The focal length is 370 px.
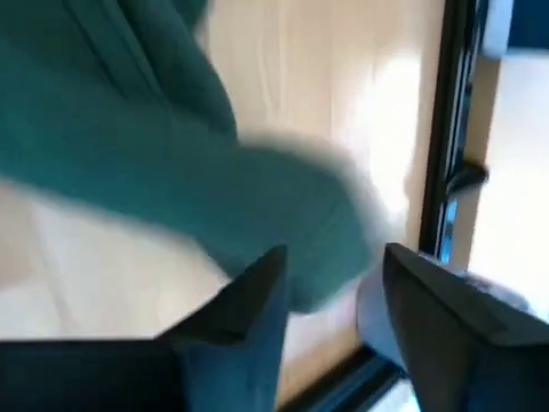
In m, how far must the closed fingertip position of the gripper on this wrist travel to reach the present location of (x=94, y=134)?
0.11

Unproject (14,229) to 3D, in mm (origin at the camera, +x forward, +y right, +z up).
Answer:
(166, -112, -10)

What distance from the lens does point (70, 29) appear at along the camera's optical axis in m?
0.15

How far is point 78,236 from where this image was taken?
18.3cm

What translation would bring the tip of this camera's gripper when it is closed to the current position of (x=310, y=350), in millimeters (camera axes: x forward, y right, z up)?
(225, 15, -113)

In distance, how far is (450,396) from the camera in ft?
0.23

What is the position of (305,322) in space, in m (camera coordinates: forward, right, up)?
(0.318, 0.028, -0.100)

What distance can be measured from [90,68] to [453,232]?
1.403ft

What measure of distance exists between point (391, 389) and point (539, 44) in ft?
1.28

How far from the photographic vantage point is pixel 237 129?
8.73 inches

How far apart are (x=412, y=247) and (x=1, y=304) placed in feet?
1.18

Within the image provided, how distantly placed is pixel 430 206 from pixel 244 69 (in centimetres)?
27.5

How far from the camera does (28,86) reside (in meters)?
0.14

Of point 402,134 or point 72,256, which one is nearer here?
point 72,256

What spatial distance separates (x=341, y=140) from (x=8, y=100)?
20.7cm

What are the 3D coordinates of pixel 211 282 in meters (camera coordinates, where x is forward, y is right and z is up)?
(0.242, -0.041, -0.049)

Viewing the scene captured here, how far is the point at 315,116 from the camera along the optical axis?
0.846ft

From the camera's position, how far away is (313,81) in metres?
0.25

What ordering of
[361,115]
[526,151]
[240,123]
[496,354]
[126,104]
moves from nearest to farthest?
[496,354] < [126,104] < [240,123] < [361,115] < [526,151]

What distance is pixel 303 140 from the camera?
25.8 cm

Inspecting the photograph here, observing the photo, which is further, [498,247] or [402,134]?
[498,247]

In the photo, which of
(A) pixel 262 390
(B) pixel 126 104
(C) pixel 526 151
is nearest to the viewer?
(A) pixel 262 390

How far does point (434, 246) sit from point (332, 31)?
27.2 centimetres

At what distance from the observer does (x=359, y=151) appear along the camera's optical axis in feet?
0.98

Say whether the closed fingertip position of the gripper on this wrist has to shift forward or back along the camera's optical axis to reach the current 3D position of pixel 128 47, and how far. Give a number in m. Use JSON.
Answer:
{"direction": "forward", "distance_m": 0.049}

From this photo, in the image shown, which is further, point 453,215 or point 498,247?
point 498,247

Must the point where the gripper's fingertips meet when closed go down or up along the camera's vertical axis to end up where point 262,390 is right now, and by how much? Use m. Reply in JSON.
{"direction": "down", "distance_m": 0.020}
